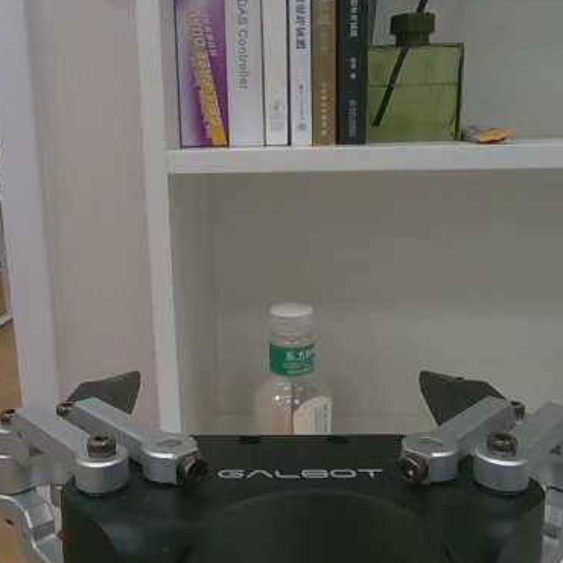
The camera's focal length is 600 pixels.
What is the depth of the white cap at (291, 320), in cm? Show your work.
Real size ≈ 3.7 cm
Endpoints: (270, 320), (312, 320)
Size in pixels = 312 − 270 = 42 px
Depth = focal length × real size ÷ size in pixels = 600 × 3.7 ÷ 42 = 52.9 cm
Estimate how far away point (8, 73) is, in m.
0.70
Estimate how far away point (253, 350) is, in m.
0.75
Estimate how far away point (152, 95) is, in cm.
46.1
